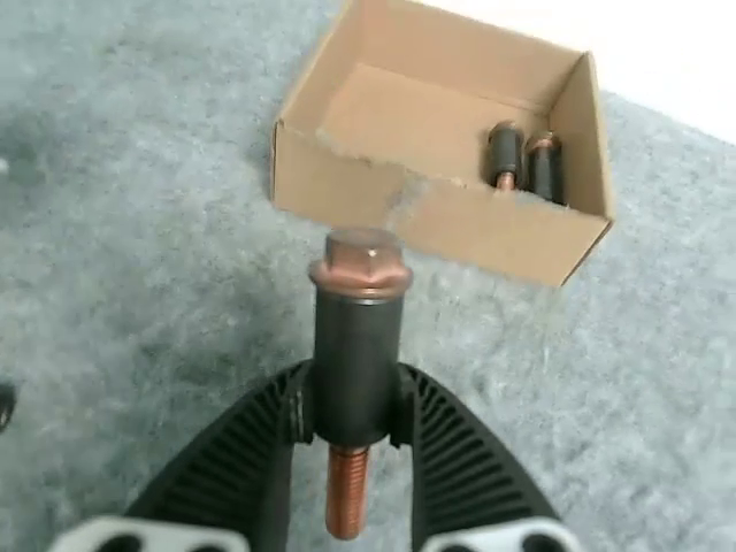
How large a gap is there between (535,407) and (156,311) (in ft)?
0.526

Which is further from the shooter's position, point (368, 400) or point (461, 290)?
point (461, 290)

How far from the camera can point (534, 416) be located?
214 millimetres

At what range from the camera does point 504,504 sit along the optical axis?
8.0 centimetres

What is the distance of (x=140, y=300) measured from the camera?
0.212m

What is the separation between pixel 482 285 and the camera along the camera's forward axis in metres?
0.252

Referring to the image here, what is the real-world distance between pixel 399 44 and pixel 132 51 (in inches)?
6.38

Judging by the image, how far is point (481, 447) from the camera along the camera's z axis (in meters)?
0.093

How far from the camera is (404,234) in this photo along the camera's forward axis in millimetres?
248

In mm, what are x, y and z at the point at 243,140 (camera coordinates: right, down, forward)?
(-75, -74, 282)

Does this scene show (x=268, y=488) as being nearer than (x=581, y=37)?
Yes

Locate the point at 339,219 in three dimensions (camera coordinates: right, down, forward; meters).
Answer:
(-0.020, -0.028, 0.250)

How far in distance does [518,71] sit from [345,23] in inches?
4.55

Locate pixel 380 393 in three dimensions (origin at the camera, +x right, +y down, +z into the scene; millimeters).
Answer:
(0, 23, 103)

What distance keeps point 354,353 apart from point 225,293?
5.46 inches

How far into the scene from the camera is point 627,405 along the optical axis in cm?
22.6

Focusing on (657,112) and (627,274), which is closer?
(627,274)

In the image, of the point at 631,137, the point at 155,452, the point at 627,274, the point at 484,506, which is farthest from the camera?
the point at 631,137

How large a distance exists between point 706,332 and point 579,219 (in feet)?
0.340

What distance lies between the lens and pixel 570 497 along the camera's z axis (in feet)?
0.644

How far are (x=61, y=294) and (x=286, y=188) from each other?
0.336 feet

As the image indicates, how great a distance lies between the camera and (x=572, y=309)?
0.831ft

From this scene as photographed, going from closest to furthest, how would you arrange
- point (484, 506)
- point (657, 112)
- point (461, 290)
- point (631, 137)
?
point (484, 506), point (461, 290), point (631, 137), point (657, 112)
